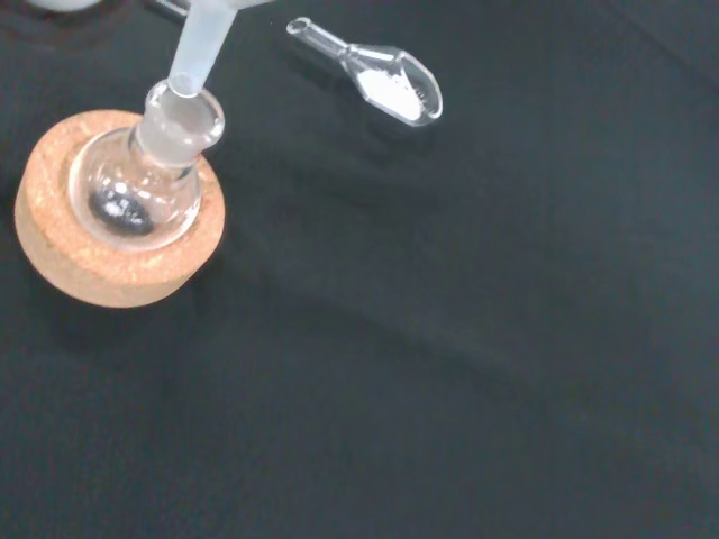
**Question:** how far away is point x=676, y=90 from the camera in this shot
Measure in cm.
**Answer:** Point x=676, y=90 sits 65.8 cm from the camera.

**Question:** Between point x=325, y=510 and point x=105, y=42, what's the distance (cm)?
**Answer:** The straight-line distance between point x=325, y=510 and point x=105, y=42 is 24.3 cm.

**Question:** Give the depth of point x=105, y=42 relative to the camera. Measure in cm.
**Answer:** The range from the camera to point x=105, y=42 is 33.2 cm.

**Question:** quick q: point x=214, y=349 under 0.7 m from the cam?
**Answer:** Yep

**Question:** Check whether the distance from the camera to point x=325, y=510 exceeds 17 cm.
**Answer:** Yep

